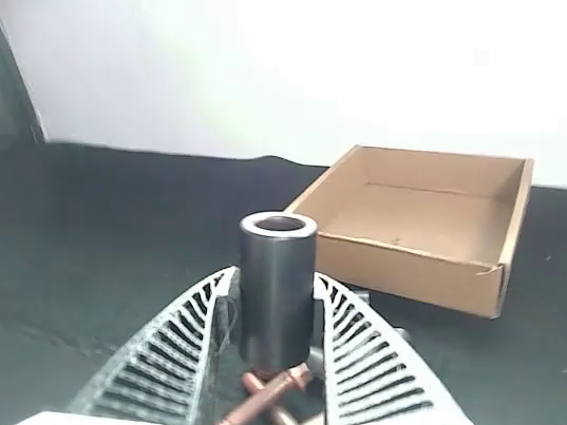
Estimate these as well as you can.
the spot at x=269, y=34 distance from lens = 49cm
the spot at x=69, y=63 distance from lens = 66cm
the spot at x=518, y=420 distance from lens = 22cm
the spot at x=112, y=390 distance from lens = 9cm
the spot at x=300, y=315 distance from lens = 12cm
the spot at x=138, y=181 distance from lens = 55cm
